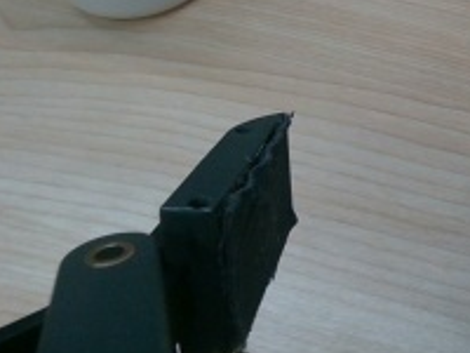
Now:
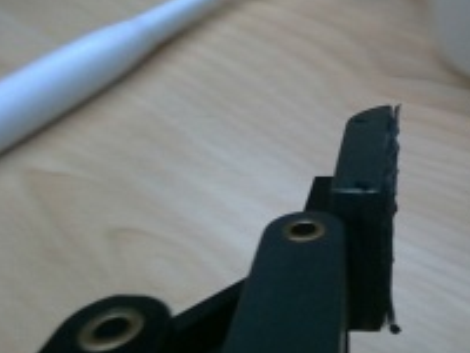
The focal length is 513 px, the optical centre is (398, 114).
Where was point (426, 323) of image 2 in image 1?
[13, 245]
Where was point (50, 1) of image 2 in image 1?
out of view
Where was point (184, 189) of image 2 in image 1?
out of view
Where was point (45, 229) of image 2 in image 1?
out of view
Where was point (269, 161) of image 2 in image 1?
out of view
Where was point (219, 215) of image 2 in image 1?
out of view
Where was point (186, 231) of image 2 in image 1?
out of view
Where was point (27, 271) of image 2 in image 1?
out of view
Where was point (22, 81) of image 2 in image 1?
out of view
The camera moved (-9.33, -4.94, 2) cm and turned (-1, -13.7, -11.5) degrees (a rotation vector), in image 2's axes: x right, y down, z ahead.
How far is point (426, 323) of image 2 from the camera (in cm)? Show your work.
Match in image 1: (13, 245)
Lens distortion: too large to triangulate
Depth ≈ 16.2 cm
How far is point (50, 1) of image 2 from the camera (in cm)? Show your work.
Match in image 1: out of view, so can't triangulate
Depth ≈ 28.2 cm
